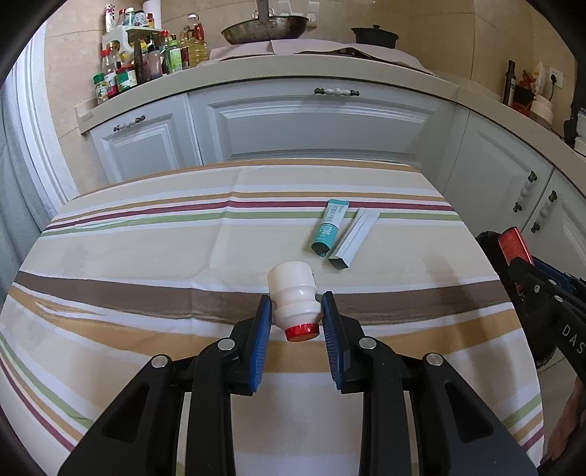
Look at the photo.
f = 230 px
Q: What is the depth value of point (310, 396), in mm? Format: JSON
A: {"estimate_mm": 116}
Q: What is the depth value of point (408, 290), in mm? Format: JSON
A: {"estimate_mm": 167}
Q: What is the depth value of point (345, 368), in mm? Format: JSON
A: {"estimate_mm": 69}
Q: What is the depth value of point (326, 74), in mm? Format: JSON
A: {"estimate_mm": 438}
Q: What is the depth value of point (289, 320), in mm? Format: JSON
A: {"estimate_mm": 103}
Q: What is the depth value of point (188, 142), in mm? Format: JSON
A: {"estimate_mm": 542}
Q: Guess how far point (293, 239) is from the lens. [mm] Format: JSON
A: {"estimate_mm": 212}
